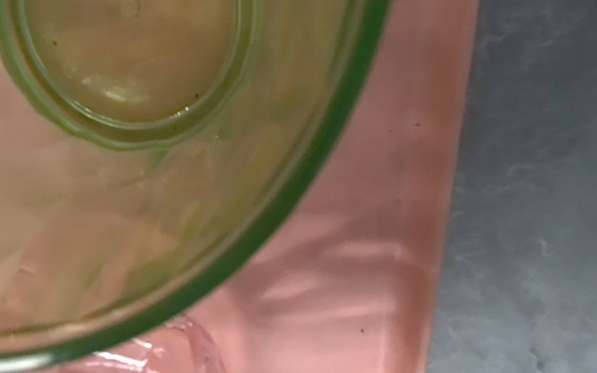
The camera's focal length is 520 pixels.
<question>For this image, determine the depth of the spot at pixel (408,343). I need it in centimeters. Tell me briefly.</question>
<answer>Approximately 14.5 cm.</answer>
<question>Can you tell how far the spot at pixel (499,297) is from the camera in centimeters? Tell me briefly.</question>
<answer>Close to 15.5 cm.</answer>
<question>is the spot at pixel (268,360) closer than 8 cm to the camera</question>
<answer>no</answer>
